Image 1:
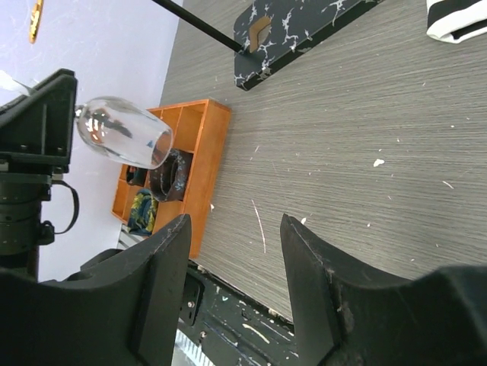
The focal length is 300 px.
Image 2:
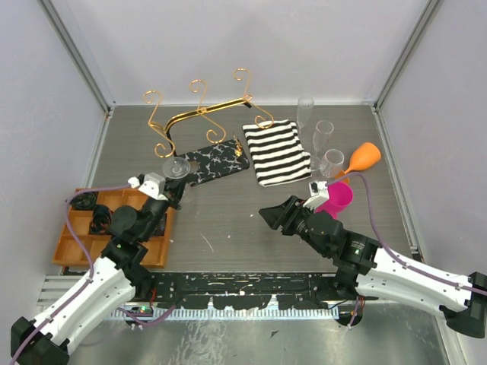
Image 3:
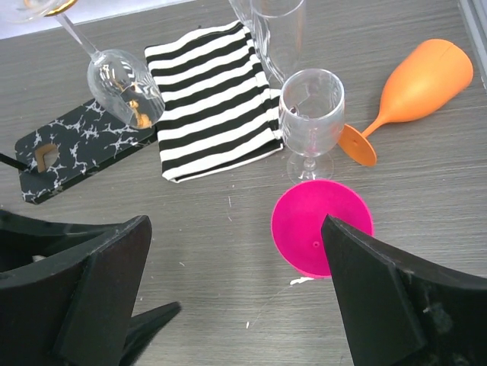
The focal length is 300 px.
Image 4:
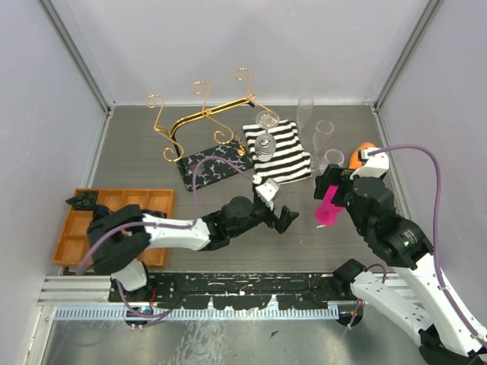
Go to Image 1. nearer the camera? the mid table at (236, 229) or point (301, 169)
point (301, 169)

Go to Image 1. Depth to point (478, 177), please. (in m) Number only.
0.233

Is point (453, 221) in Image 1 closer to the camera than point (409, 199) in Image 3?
Yes

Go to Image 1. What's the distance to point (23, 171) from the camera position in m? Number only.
0.288

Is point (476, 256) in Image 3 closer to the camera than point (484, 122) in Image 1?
No

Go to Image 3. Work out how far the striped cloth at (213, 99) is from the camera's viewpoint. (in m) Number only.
0.507

